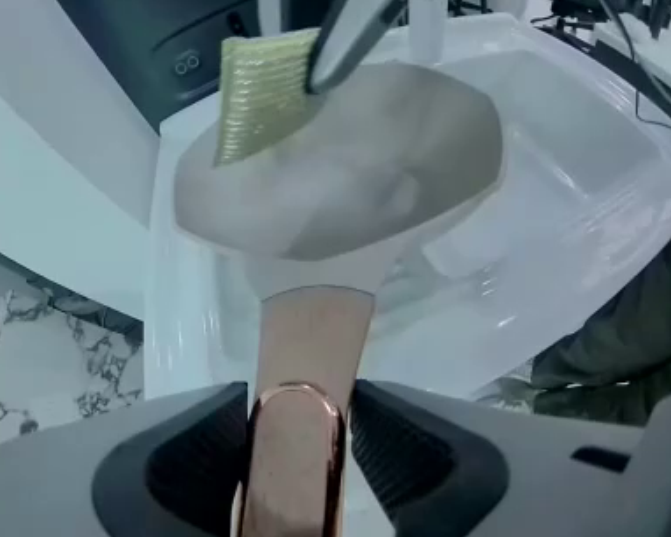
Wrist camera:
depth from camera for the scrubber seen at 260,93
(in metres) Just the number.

0.119

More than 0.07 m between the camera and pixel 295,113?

Yes.

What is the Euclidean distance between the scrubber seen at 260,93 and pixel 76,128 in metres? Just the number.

0.263

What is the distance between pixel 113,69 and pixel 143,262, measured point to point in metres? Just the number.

0.375

